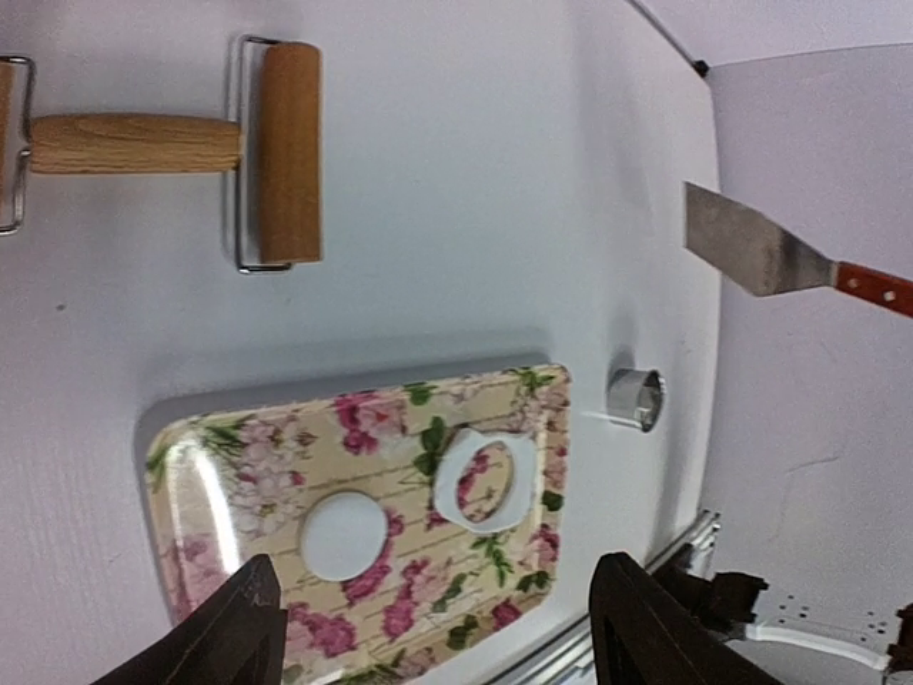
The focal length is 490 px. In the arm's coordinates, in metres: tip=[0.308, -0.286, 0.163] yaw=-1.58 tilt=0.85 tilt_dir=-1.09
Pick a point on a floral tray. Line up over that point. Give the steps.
Floral tray: pixel (236, 478)
Going straight down, the gripper lands at: (211, 429)
Offset right in the picture ≈ 0.009 m
Offset up in the picture ≈ -0.026 m
Picture right, in the arm's axes = (cos(yaw), sin(yaw)) = (cos(-1.58), sin(-1.58)) = (-0.009, -1.000)
Picture up, in the arm's axes = (-sin(yaw), cos(yaw)) = (1.000, -0.009)
Move = offset right × picture right + offset up × picture up = 0.009 × (-0.009, -1.000) + (-0.026) × (1.000, -0.009) = (-0.026, -0.009) m
Target = tip + move = (0.308, -0.286) + (-0.026, -0.009) = (0.282, -0.295) m
Length of the move = √((-0.026)² + (-0.009)²) = 0.028 m
Lined up to begin with (within 0.02 m)? 0.028 ≥ 0.02, so no
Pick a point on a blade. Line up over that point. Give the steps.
Blade: pixel (728, 234)
Going straight down, the gripper lands at: (211, 429)
Offset right in the picture ≈ 0.366 m
Offset up in the picture ≈ 0.111 m
Picture right, in the arm's axes = (cos(yaw), sin(yaw)) = (cos(-1.58), sin(-1.58)) = (-0.009, -1.000)
Picture up, in the arm's axes = (-sin(yaw), cos(yaw)) = (1.000, -0.009)
Move = offset right × picture right + offset up × picture up = 0.366 × (-0.009, -1.000) + 0.111 × (1.000, -0.009) = (0.108, -0.367) m
Target = tip + move = (0.308, -0.286) + (0.108, -0.367) = (0.416, -0.653) m
Length of the move = √(0.108² + (-0.367)²) = 0.383 m
Lined up to begin with (within 0.02 m)? 0.383 ≥ 0.02, so no
